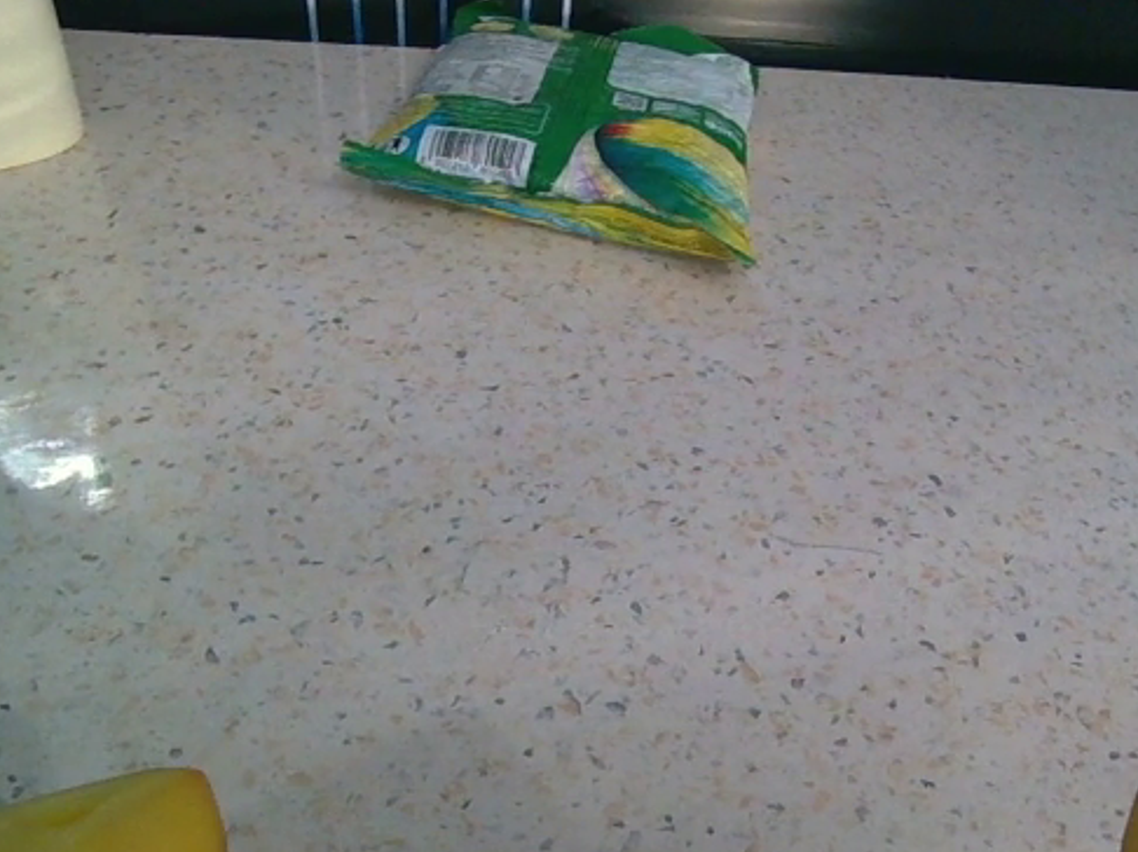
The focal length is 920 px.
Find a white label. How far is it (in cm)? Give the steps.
Position in the image: (460, 153)
Opposite edges: (419, 143), (527, 165)
Size in pixels = sqrt((527 - 419)**2 + (165 - 143)**2) = 110 px
Actual size ~ 3.5 cm
Depth = focal length * actual size / size in pixels = 920 * 3.5 / 110 = 29.3 cm
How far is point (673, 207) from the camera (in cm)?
29.6
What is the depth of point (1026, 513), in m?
0.25
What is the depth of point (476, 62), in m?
0.33
